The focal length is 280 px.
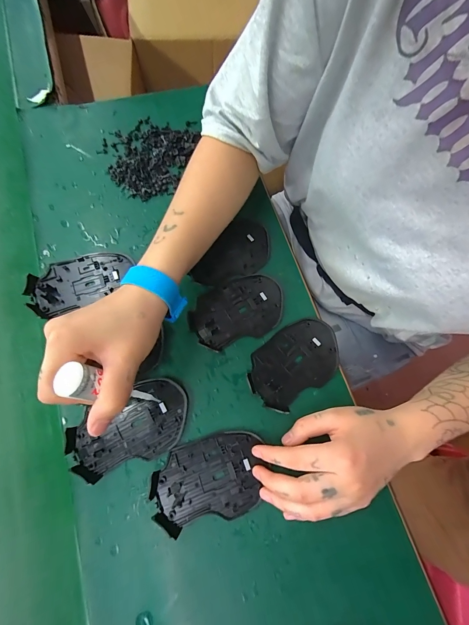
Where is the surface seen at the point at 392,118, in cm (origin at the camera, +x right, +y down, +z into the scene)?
(10.7, -13.1, 18.8)

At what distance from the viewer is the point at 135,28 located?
71.2 cm

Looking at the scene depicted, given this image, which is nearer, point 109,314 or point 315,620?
point 109,314

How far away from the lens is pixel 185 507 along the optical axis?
263 mm

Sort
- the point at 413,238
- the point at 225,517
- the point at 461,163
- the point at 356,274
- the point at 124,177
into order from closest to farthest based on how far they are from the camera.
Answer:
1. the point at 461,163
2. the point at 413,238
3. the point at 225,517
4. the point at 356,274
5. the point at 124,177

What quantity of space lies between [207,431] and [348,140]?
293 mm

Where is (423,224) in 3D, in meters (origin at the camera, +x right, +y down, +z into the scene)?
(0.147, -0.068, 0.216)

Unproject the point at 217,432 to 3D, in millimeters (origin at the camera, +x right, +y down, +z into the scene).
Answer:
(-17, 123, 287)

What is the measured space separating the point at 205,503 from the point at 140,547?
6.8 centimetres

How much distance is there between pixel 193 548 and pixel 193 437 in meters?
0.093

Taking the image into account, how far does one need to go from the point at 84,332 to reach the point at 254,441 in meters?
0.192

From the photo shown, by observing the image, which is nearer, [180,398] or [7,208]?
[180,398]

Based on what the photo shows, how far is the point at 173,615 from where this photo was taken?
0.786 feet

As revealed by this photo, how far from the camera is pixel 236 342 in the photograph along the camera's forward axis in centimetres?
31.9

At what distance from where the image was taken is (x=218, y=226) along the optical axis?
302 millimetres

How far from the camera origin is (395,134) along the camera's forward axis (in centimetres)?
19.1

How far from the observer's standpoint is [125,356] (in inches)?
8.32

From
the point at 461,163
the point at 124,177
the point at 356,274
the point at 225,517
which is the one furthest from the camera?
the point at 124,177

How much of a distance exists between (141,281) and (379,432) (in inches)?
10.20

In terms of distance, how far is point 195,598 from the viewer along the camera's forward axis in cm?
24.3

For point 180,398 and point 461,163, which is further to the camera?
point 180,398

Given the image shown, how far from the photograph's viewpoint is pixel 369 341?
0.447 meters

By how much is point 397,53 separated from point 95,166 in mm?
356
